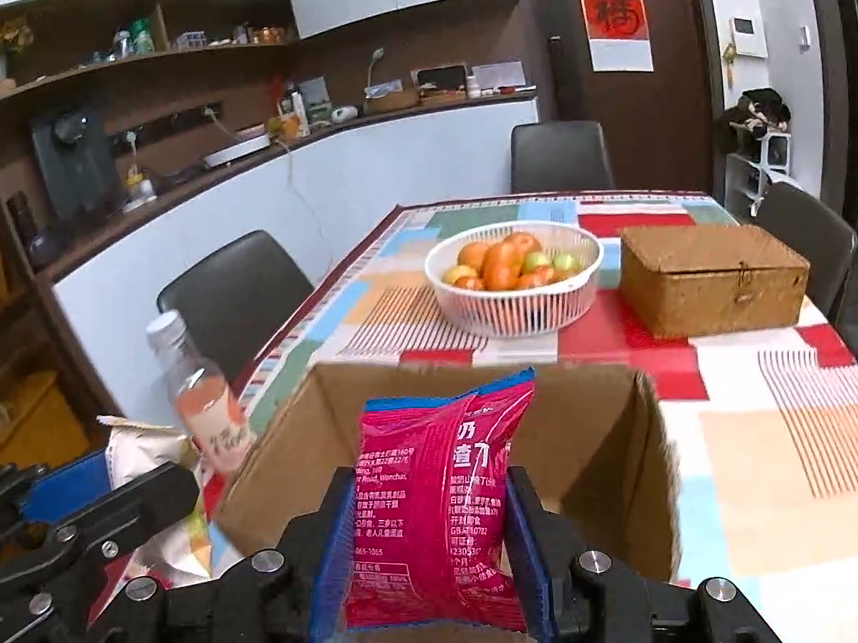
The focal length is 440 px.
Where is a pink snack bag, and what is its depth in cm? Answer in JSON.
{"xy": [432, 462], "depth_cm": 10.3}
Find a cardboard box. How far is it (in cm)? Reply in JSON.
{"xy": [706, 279], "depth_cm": 43.8}
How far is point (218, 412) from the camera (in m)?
0.396
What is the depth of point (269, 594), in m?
0.066
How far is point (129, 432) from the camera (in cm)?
11.9
